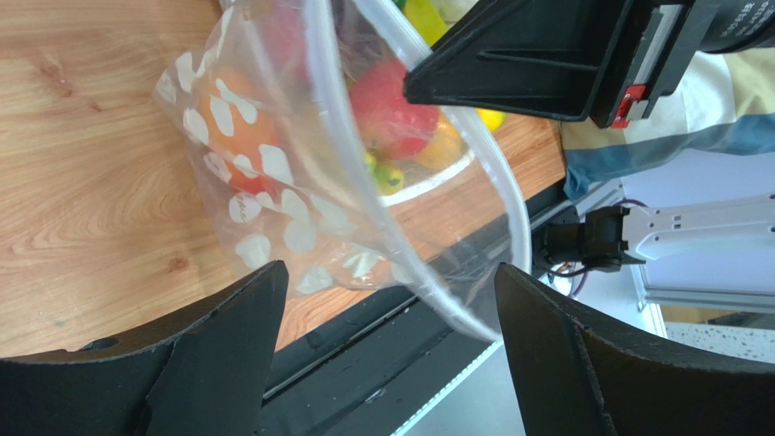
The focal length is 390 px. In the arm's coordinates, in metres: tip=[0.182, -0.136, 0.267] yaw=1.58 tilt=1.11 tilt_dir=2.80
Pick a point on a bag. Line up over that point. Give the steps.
Bag: at (356, 180)
Where the gripper would land: (229, 270)
Error right in the picture ≈ -0.008 m (as if seen from straight overhead; perspective puts the point's pixel right of the landing spot)
Error up in the picture ≈ 0.037 m
Picture right, in the arm's axes = (cos(yaw), sin(yaw)) = (cos(1.58), sin(1.58)) = (-0.009, 1.000)
Picture up, in the arm's axes = (-sin(yaw), cos(yaw)) = (-1.000, -0.009)
Move = error right × picture right + error up × picture up = -0.008 × (-0.009, 1.000) + 0.037 × (-1.000, -0.009) = (-0.037, -0.008) m
New position = tip + move = (0.182, -0.136) + (-0.037, -0.008) = (0.145, -0.144) m
Length of the move = √((-0.037)² + (-0.008)²) = 0.038 m
Lined up before the move (within 0.02 m)? 0.038 ≥ 0.02, so no
